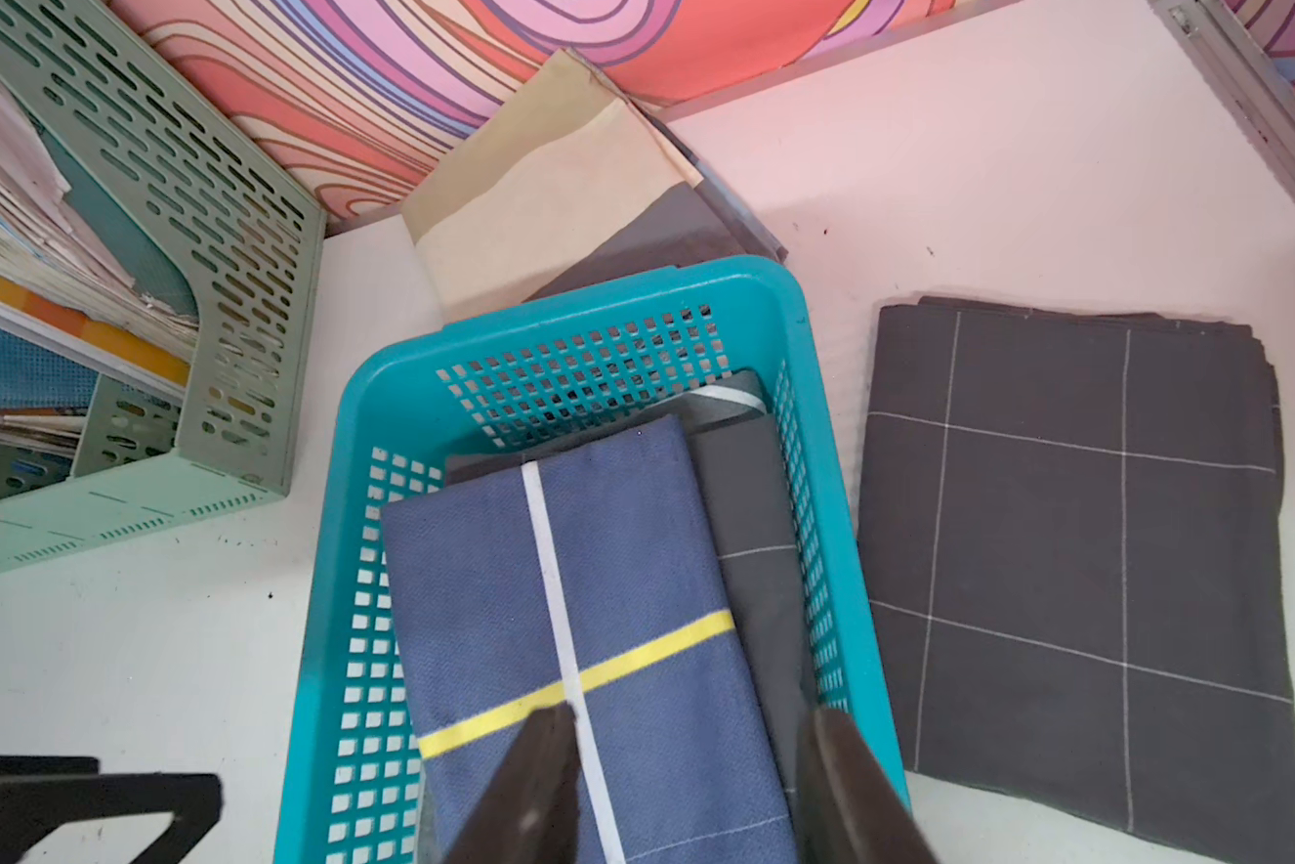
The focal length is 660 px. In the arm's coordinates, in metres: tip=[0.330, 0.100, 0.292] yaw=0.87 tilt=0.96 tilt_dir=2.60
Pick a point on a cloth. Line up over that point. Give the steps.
Cloth: at (1072, 469)
Where the gripper would land: (828, 745)
Gap right in the picture ≈ 0.143 m
Gap up in the picture ≈ 0.127 m
Picture right, in the arm's axes = (cos(yaw), sin(yaw)) = (cos(0.87), sin(0.87)) = (0.645, 0.764)
Picture up, in the arm's axes = (-sin(yaw), cos(yaw)) = (-0.764, 0.645)
Move = gap right · picture right + gap up · picture up = 0.143 · (0.645, 0.764) + 0.127 · (-0.764, 0.645) = (-0.005, 0.191) m
New position = tip + move = (0.330, 0.100) + (-0.005, 0.191) = (0.325, 0.291) m
Length of the move = √((-0.005)² + 0.191²) = 0.191 m
Lined up to begin with (within 0.02 m)? 0.191 ≥ 0.02, so no
